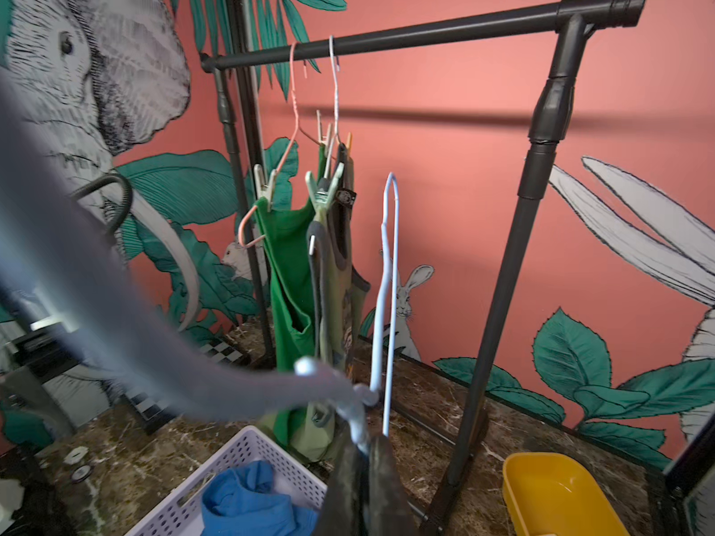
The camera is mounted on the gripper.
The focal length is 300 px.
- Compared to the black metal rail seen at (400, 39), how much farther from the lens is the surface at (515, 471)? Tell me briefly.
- 22 centimetres behind.
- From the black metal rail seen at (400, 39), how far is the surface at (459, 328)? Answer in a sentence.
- The distance is about 65 centimetres.
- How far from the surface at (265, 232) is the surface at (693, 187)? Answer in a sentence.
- I get 67 centimetres.
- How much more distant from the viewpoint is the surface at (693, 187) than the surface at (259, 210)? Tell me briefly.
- 10 centimetres more distance.
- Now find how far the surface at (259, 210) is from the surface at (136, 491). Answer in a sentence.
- It comes to 60 centimetres.
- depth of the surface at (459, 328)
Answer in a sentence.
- I'd estimate 81 centimetres.
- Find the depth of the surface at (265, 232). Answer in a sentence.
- The surface at (265, 232) sits about 40 centimetres away.
